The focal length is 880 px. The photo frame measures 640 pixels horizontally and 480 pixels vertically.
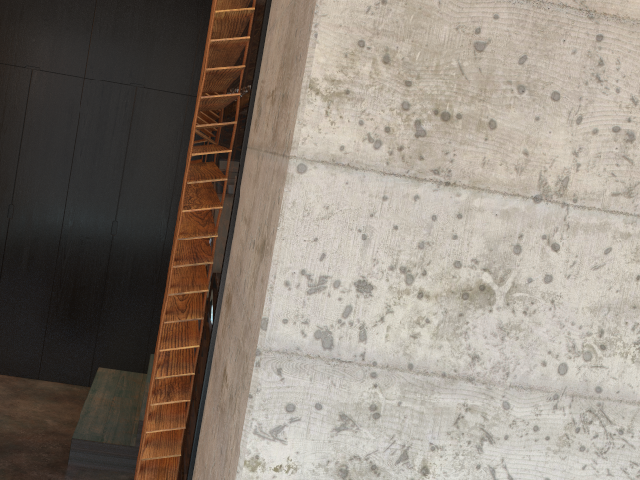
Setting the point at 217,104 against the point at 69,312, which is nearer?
the point at 217,104

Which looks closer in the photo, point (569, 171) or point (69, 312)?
point (569, 171)

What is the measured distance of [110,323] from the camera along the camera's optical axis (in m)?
6.26

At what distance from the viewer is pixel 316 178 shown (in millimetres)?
899

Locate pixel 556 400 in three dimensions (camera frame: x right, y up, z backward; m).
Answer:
(0.25, -0.17, -0.97)

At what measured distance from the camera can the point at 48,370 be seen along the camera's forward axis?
624 cm

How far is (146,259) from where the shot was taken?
6248mm

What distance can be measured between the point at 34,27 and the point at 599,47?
5.65 meters

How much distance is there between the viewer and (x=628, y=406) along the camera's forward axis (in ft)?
3.21

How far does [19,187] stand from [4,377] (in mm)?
1344

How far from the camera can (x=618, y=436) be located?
3.22 ft

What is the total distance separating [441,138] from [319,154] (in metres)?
0.13

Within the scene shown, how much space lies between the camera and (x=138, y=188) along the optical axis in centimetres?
618

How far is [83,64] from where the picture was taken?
19.8ft

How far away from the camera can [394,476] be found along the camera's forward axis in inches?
37.4

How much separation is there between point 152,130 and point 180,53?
580mm

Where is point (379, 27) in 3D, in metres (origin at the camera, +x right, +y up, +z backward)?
(0.06, 0.22, -0.89)

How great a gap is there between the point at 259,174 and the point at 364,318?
36 centimetres

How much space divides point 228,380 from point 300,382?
0.30 metres

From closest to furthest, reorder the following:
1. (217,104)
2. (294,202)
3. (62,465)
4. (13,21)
1. (294,202)
2. (217,104)
3. (62,465)
4. (13,21)

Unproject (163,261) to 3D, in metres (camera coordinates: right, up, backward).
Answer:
(-1.12, -0.16, -6.27)

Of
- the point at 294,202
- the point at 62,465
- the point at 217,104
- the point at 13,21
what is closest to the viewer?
the point at 294,202

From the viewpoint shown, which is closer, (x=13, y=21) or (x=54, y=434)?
(x=54, y=434)
